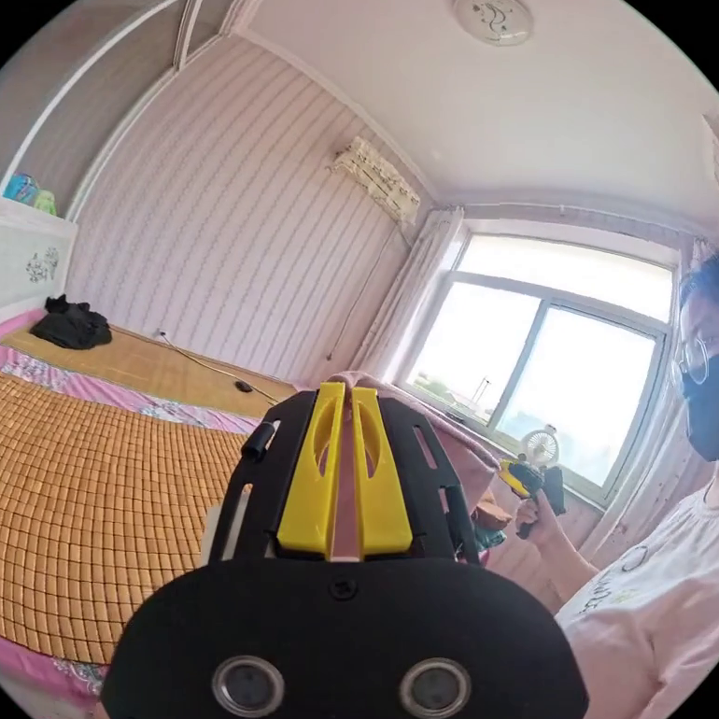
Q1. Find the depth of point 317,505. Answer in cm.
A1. 6.5 centimeters

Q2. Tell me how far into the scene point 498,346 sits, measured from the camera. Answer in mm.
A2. 2318 millimeters

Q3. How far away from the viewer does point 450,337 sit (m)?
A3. 2.649 meters

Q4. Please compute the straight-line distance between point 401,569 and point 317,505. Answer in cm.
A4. 2.9 centimeters

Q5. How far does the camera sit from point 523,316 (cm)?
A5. 224.8 centimeters

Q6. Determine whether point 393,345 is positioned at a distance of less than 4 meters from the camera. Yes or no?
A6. yes

